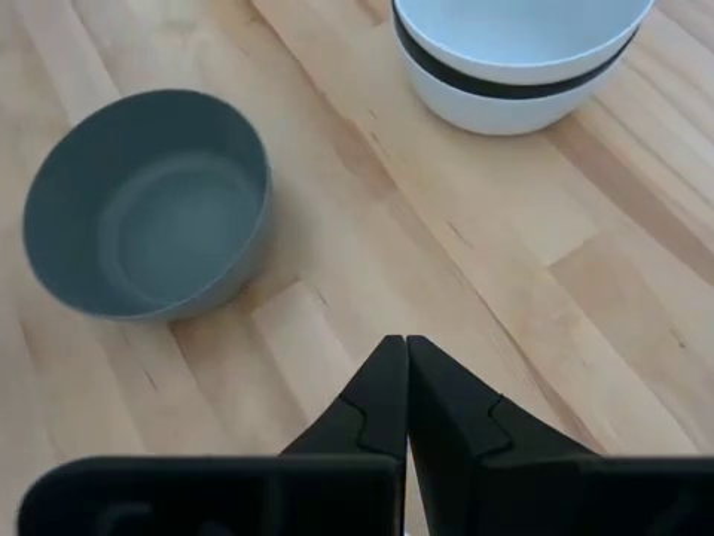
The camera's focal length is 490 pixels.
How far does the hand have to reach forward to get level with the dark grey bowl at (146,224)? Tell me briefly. 0.248m ahead.
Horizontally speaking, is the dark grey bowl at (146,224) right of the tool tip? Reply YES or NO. NO
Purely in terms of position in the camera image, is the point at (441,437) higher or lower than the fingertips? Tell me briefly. The point at (441,437) is lower in the camera image.
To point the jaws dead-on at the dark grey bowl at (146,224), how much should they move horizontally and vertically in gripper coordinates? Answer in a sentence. Go 0.173m left and 0.037m down.
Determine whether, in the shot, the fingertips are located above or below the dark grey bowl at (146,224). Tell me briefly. The fingertips appear below the dark grey bowl at (146,224) in the shot.
